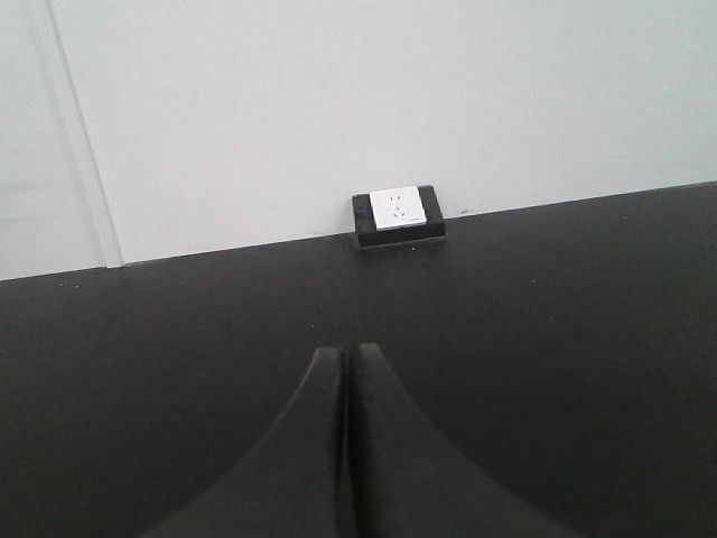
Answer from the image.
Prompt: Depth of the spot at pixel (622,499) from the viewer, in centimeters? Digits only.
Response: 37.9

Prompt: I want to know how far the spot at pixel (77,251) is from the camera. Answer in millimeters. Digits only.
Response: 967

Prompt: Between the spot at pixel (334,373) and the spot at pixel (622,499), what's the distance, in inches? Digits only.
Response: 14.4

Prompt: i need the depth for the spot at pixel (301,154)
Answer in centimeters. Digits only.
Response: 94.8

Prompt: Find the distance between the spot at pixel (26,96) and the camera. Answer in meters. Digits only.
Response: 0.869

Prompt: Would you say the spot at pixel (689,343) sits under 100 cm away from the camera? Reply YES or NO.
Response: YES

